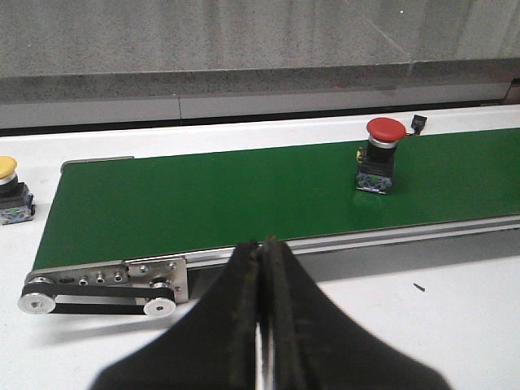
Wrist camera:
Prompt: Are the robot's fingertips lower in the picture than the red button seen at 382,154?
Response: yes

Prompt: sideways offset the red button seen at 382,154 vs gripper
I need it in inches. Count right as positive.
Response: 5.2

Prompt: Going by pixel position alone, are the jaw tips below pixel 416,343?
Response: no

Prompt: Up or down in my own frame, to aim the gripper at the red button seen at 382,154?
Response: down

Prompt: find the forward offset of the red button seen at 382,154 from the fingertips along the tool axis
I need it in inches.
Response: 11.9

